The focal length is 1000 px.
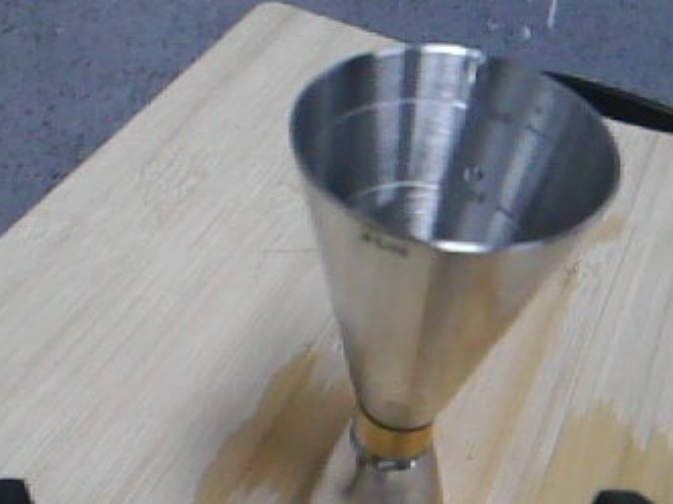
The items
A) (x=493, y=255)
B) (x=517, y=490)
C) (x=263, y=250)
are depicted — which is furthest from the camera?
(x=263, y=250)

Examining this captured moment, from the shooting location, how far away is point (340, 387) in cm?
25.6

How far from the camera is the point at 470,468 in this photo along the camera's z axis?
0.241 m

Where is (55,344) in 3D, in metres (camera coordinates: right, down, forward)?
(-0.072, 0.024, 0.255)

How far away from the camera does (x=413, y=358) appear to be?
151 millimetres

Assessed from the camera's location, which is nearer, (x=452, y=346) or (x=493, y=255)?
(x=493, y=255)

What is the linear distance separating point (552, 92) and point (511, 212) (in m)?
0.020

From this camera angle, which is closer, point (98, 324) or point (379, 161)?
point (379, 161)

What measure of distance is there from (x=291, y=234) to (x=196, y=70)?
8.9 cm

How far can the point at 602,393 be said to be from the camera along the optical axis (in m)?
0.263

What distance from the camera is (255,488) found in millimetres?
230

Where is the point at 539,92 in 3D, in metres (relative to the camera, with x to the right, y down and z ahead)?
(0.032, -0.025, 0.157)

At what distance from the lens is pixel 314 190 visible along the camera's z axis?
135 millimetres

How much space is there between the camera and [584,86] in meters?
0.404

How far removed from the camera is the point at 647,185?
332 millimetres

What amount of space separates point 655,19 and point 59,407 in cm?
33.1

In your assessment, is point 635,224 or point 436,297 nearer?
point 436,297

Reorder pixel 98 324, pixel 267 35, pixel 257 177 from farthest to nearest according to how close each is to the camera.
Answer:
pixel 267 35 → pixel 257 177 → pixel 98 324

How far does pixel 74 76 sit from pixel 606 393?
0.747 ft

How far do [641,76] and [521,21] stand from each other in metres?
0.058

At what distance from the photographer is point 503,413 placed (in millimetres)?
255

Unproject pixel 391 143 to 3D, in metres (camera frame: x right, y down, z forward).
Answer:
(0.009, -0.018, 0.163)

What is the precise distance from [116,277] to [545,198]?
15.0cm
